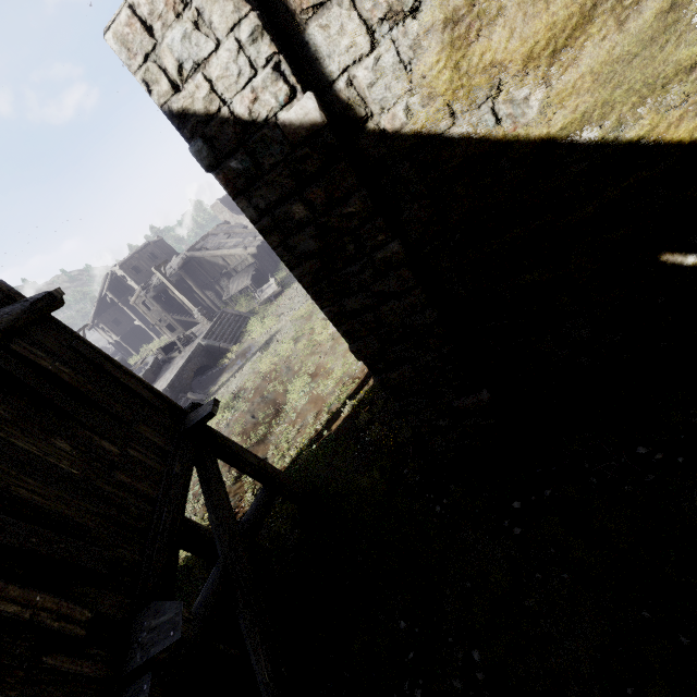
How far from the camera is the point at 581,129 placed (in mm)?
3340

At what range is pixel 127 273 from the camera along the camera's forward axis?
38.1 m

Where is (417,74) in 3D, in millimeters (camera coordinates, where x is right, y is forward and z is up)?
(642, 3234, 2542)

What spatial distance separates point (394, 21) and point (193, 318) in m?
32.7

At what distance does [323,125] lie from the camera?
3355 mm

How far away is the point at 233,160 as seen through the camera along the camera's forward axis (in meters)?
3.64

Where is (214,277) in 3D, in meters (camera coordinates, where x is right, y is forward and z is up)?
(-12.32, 31.92, 6.53)

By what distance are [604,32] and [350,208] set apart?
2.57m

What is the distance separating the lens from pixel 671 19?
2834mm

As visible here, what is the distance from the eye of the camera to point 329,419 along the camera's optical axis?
36.4ft

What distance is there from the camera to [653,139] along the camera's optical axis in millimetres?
3330

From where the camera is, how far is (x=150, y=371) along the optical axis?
69.0ft

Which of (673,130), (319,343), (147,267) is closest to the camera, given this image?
(673,130)

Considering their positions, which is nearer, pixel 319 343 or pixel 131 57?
pixel 131 57

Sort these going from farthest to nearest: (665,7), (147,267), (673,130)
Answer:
1. (147,267)
2. (673,130)
3. (665,7)

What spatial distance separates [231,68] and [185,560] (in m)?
11.2

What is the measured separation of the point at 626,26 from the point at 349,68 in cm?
234

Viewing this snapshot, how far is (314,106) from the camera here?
3260mm

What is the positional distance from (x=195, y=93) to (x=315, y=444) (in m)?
9.03

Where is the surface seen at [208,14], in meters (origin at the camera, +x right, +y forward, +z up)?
(-1.19, 2.96, 2.83)

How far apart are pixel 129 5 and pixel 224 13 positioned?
2.78 ft

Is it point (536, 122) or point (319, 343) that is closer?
point (536, 122)

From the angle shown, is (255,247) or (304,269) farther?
(255,247)
